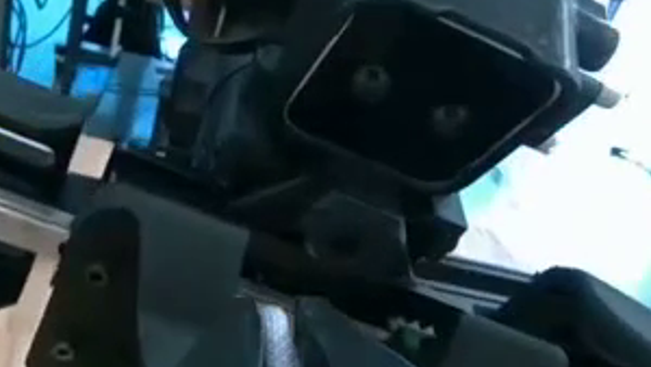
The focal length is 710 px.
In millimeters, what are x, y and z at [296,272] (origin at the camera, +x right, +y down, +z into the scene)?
(-7, 20, 159)

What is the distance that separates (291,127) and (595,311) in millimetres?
77

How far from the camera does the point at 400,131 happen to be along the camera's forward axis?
0.495ft

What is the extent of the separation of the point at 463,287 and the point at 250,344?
1.811ft

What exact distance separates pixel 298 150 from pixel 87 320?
0.189ft

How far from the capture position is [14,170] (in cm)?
15.1

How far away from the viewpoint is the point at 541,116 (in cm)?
14.5

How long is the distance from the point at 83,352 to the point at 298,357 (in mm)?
61

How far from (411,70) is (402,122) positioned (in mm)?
13

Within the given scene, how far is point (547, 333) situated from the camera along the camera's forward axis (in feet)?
0.545

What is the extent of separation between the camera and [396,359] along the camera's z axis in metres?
0.086

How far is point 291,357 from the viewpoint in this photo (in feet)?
0.319

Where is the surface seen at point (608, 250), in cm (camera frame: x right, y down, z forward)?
(110.4, 27.2, 296.7)

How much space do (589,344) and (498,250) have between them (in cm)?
53.8

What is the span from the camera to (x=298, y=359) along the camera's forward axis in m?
0.098

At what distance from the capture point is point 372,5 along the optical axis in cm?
13.1

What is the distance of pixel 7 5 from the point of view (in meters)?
1.478

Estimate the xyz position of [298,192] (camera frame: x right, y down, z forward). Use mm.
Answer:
(-7, 2, 157)
